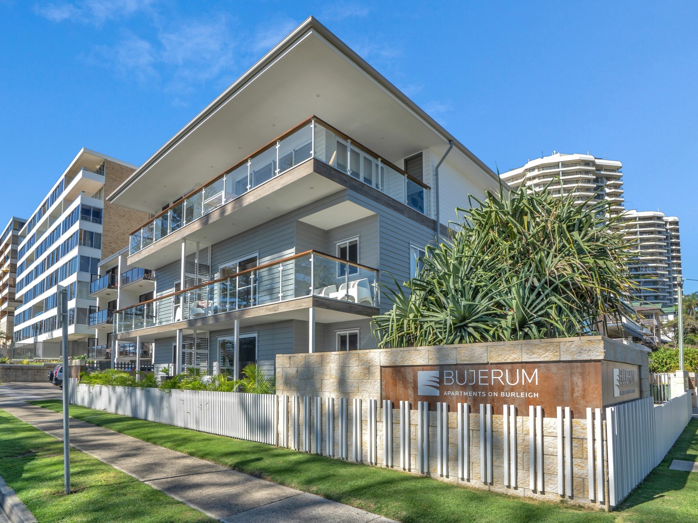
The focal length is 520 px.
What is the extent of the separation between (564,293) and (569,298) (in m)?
0.23

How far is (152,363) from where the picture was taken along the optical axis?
26281 millimetres

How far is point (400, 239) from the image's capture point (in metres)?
17.5

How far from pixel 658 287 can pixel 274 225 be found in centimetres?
1212

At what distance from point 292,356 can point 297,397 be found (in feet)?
3.05

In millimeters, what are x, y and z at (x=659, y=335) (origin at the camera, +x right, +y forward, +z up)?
(36961, 61594, -8869)

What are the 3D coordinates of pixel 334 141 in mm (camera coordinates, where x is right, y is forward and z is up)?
(-432, 15235, 3511)

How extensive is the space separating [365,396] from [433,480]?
2077 millimetres

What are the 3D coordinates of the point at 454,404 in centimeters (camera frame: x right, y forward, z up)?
(166, 818, -226)

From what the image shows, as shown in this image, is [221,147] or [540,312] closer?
[540,312]

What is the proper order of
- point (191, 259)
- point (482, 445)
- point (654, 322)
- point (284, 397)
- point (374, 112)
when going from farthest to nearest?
point (654, 322) → point (191, 259) → point (374, 112) → point (284, 397) → point (482, 445)

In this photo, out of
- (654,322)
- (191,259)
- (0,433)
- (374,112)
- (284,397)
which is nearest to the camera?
(284,397)

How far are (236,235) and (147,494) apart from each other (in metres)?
13.4

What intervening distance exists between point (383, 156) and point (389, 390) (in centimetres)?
1230

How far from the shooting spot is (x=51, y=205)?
60.8 meters

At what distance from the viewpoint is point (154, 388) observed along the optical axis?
16487 millimetres

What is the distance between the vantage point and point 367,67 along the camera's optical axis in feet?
47.6

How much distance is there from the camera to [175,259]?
23.7 meters

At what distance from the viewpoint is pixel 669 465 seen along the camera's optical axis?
9.59 meters

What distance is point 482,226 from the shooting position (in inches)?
422

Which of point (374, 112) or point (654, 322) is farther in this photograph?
point (654, 322)

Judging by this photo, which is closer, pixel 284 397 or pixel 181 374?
pixel 284 397

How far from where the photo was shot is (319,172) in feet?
48.1
